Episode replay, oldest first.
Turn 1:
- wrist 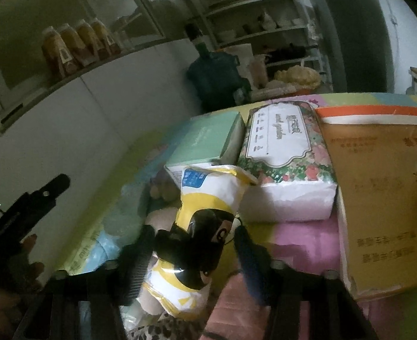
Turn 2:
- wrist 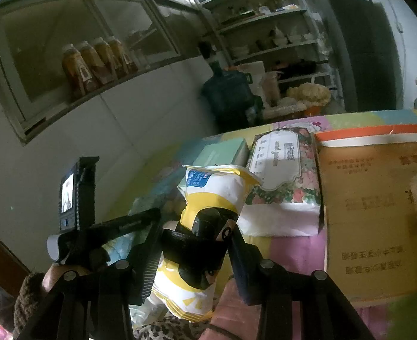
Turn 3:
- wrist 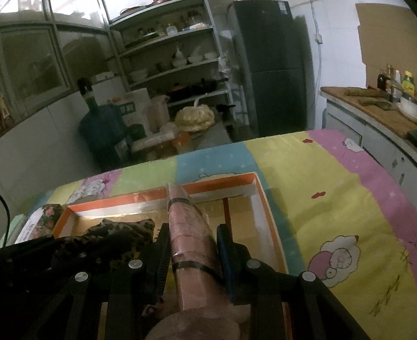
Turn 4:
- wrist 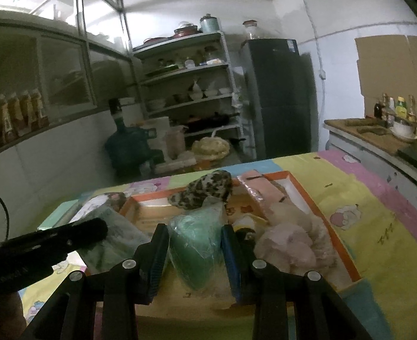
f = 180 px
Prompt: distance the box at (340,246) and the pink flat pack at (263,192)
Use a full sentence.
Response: Measured in 3D, the distance from the box at (340,246) to the pink flat pack at (263,192) is 13.6 cm.

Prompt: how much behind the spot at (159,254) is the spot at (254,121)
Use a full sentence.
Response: In this image, the spot at (254,121) is behind the spot at (159,254) by roughly 190.2 cm.

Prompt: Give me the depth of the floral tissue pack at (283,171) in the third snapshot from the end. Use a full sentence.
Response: Measured from the camera, the floral tissue pack at (283,171) in the third snapshot from the end is 16.6 cm away.

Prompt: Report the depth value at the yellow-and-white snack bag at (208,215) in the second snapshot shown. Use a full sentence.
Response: The yellow-and-white snack bag at (208,215) in the second snapshot shown has a depth from the camera of 10.1 cm.

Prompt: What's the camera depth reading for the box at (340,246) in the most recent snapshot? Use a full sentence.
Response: Relative to the camera, the box at (340,246) in the most recent snapshot sits at a depth of 14.2 cm.

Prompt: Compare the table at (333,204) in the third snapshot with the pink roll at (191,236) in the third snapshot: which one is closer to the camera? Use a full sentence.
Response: Between the table at (333,204) in the third snapshot and the pink roll at (191,236) in the third snapshot, the lens is nearest to the pink roll.

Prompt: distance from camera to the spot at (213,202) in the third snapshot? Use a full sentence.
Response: The camera is separated from the spot at (213,202) in the third snapshot by 21.9 cm.

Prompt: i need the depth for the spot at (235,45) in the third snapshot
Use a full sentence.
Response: The estimated depth of the spot at (235,45) in the third snapshot from the camera is 158.4 cm.

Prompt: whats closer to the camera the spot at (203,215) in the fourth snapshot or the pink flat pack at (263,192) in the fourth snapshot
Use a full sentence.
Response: Comparing the spot at (203,215) in the fourth snapshot with the pink flat pack at (263,192) in the fourth snapshot, the nearer to the camera is the spot at (203,215) in the fourth snapshot.

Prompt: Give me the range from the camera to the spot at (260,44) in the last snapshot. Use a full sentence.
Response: In camera coordinates, the spot at (260,44) in the last snapshot has a depth of 140.4 cm.

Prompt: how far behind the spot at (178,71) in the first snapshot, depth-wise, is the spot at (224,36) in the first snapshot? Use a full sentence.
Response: Relative to the camera, the spot at (224,36) in the first snapshot is deeper than the spot at (178,71) in the first snapshot by 62.2 cm.

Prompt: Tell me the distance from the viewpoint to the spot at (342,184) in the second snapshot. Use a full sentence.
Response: From the lens, the spot at (342,184) in the second snapshot is about 18.1 cm away.

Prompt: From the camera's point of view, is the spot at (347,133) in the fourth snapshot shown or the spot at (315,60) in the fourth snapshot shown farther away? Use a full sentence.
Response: Between the spot at (315,60) in the fourth snapshot shown and the spot at (347,133) in the fourth snapshot shown, the object deeper in the scene is the spot at (315,60) in the fourth snapshot shown.

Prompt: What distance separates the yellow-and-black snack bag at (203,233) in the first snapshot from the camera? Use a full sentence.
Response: The camera sees the yellow-and-black snack bag at (203,233) in the first snapshot at a depth of 9.6 cm.

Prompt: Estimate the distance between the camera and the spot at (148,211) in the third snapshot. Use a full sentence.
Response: Looking through the camera, the spot at (148,211) in the third snapshot is about 22.9 cm away.

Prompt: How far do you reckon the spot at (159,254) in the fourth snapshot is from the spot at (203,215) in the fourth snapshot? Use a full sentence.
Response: The direct distance between the spot at (159,254) in the fourth snapshot and the spot at (203,215) in the fourth snapshot works out to 4.3 cm.

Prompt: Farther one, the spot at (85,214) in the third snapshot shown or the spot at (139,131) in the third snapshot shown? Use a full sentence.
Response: Out of the spot at (85,214) in the third snapshot shown and the spot at (139,131) in the third snapshot shown, the one further from the camera is the spot at (139,131) in the third snapshot shown.

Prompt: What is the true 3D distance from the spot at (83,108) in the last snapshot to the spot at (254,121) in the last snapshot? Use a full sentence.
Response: The direct distance between the spot at (83,108) in the last snapshot and the spot at (254,121) in the last snapshot works out to 169.7 cm.

